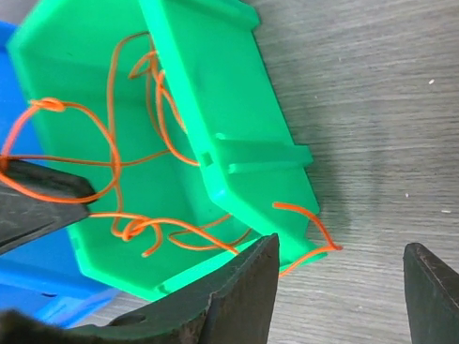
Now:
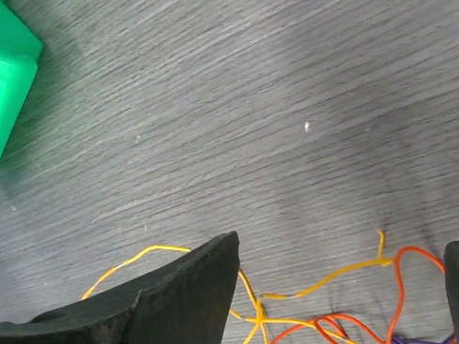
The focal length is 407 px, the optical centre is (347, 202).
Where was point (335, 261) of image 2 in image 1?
out of view
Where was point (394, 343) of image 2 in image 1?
out of view
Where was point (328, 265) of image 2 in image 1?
out of view
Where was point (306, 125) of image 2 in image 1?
out of view
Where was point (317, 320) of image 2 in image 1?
out of view
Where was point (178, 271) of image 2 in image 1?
on the gripper
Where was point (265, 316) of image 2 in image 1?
out of view
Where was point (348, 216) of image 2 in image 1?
out of view
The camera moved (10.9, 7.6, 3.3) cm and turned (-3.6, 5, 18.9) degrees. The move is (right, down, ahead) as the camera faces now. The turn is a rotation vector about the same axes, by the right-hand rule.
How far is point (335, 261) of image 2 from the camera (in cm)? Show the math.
Same point in image 1: out of view, so can't triangulate
Depth by eye ≈ 18.8 cm
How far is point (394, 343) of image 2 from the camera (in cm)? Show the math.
Same point in image 1: out of view, so can't triangulate
Depth by eye ≈ 19.0 cm
